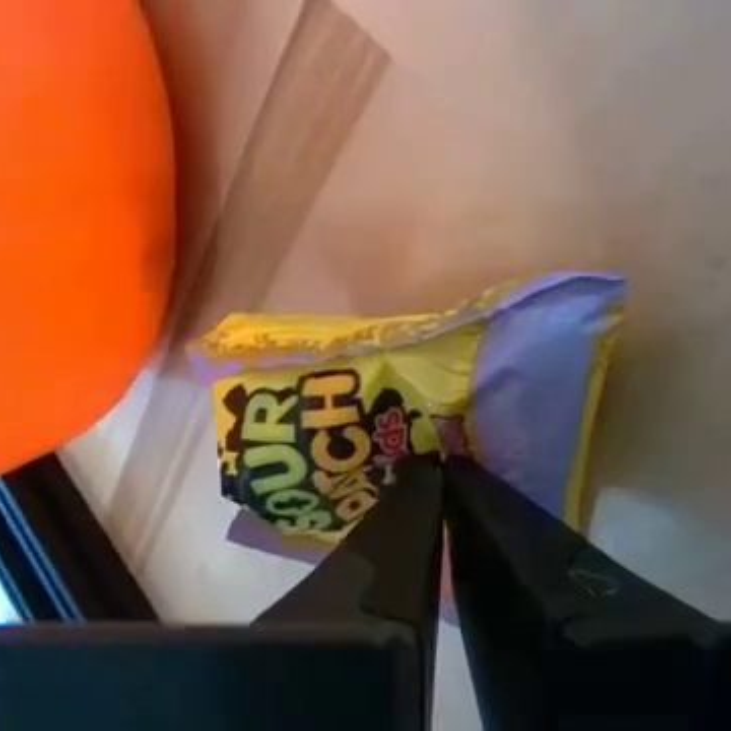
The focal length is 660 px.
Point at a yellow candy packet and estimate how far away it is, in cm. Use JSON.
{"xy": [346, 392], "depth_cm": 10.3}
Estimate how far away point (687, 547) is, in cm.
9.8
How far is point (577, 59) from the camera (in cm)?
8.8
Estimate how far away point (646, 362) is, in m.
0.094
